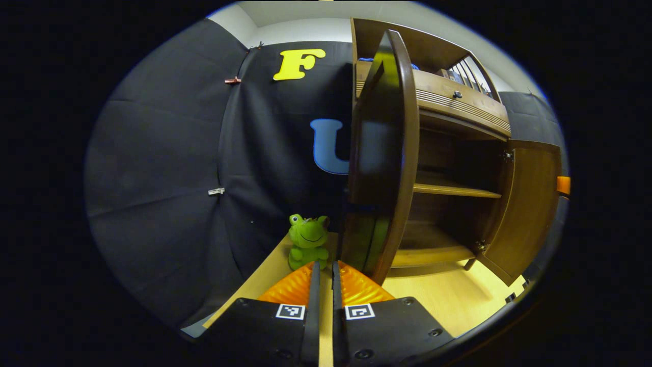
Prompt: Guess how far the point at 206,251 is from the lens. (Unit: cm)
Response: ~63.8 cm

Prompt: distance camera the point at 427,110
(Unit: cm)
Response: ~30.0 cm

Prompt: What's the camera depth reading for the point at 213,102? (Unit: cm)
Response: ~58.9 cm

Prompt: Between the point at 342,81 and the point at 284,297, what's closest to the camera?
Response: the point at 284,297

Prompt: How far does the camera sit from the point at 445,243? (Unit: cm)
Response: ~48.8 cm

